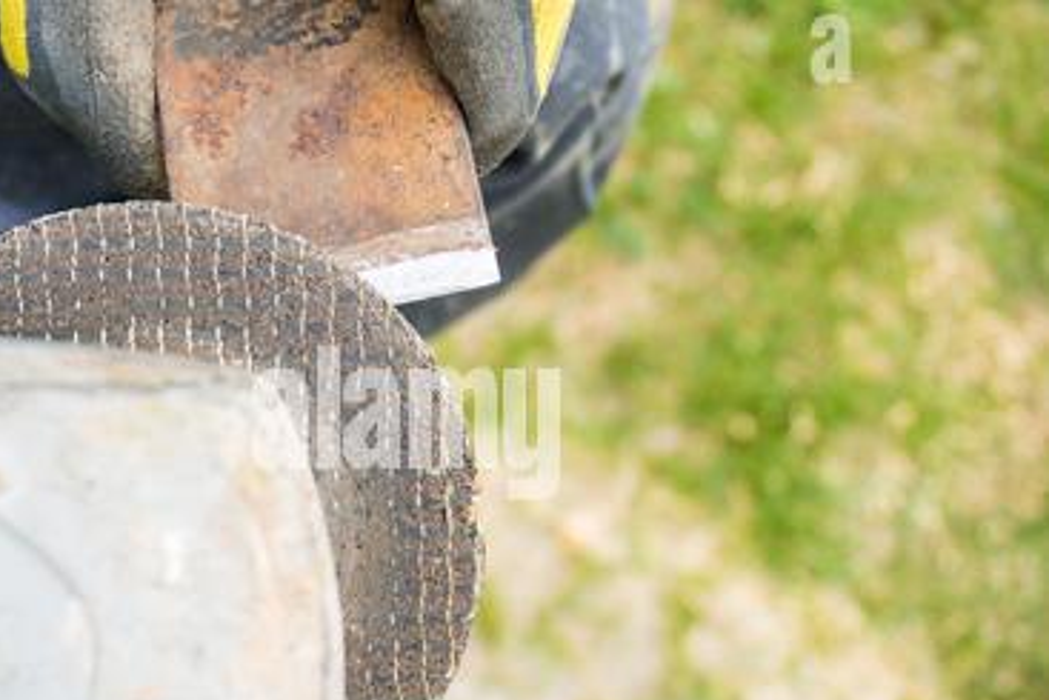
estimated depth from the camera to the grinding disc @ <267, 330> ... 51.3 cm
